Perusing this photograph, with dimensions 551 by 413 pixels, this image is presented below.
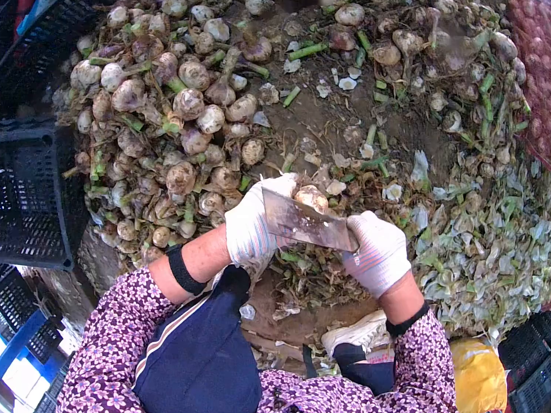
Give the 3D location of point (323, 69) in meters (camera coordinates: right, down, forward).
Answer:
(0.095, -0.265, 0.375)

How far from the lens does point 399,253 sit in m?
0.28

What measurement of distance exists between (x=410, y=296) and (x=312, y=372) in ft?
0.86

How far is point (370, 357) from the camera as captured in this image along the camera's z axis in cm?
63.4

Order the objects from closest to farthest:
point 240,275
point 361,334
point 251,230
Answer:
point 251,230 → point 240,275 → point 361,334

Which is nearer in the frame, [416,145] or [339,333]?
[416,145]

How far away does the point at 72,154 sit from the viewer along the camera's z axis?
0.33 m

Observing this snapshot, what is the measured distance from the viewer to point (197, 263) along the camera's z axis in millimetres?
250

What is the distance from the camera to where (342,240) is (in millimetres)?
275

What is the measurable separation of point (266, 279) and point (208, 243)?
0.31 m

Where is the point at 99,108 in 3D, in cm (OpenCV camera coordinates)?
(-28.6, -15.7, 26.0)

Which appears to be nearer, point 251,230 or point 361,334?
point 251,230

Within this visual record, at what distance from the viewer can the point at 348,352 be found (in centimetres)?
49.8

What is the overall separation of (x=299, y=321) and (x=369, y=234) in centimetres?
43.2

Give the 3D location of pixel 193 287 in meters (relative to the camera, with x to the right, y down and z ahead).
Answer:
(-0.105, 0.105, 0.267)

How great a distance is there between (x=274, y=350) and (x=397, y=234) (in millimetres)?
521

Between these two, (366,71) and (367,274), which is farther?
(366,71)

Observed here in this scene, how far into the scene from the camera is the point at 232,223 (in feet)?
0.85

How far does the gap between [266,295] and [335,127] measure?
42.1cm

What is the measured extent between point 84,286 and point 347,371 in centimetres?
89.3

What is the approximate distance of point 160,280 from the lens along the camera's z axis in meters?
0.25

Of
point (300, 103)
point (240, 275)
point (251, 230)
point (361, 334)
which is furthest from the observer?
point (361, 334)

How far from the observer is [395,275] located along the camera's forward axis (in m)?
0.27
